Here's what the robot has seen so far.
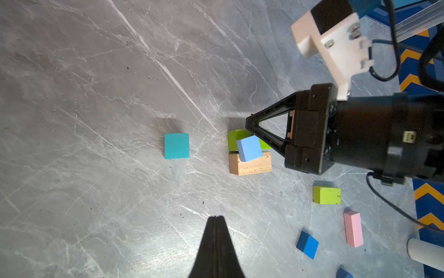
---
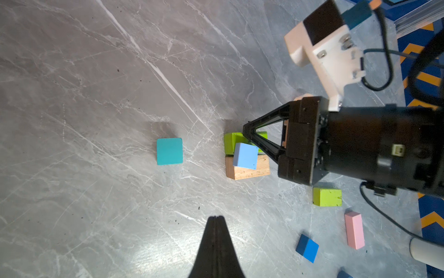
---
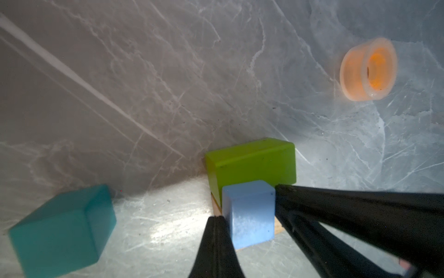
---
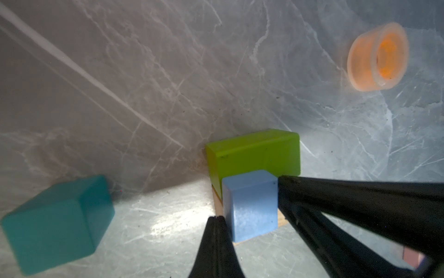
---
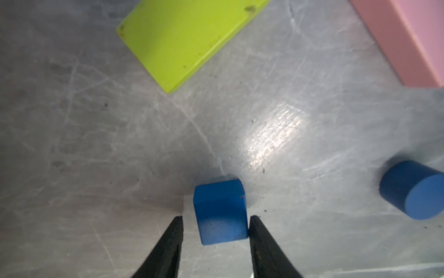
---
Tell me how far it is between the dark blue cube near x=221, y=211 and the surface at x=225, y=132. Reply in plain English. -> They're about 4.2 centimeters apart.
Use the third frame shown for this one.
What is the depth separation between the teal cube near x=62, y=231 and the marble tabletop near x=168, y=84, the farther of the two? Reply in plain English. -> Around 3.4 centimeters deeper.
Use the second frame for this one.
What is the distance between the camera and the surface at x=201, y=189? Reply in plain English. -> I'd estimate 22.7 centimeters.
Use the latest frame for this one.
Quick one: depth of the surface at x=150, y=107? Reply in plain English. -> The depth is 8.5 centimeters.
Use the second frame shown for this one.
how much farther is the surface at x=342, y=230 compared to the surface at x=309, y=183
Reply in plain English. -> That's about 20.1 centimeters.
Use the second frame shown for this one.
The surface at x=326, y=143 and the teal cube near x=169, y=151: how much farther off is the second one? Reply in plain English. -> by 5.7 centimeters
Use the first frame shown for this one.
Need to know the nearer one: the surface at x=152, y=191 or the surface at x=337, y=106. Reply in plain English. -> I'd say the surface at x=337, y=106.
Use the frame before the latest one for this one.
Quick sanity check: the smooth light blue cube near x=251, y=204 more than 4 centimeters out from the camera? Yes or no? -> yes
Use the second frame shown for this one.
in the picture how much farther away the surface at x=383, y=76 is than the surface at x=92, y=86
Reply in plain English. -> I'd say 23.8 centimeters.
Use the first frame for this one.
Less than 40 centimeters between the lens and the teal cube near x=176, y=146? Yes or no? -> yes
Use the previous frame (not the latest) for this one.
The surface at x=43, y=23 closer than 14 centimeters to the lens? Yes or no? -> yes
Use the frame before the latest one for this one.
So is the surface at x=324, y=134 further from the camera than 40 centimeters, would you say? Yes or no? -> no
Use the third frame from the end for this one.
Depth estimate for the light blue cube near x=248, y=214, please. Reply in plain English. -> I'd estimate 8.7 centimeters.
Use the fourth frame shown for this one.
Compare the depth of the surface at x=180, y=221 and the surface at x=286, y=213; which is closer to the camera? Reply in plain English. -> It looks like the surface at x=286, y=213 is nearer.
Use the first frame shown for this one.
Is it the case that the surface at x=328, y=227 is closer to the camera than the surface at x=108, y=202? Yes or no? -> no
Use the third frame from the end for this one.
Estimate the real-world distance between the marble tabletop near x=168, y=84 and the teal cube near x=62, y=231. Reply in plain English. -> About 9.4 centimeters, straight-line.
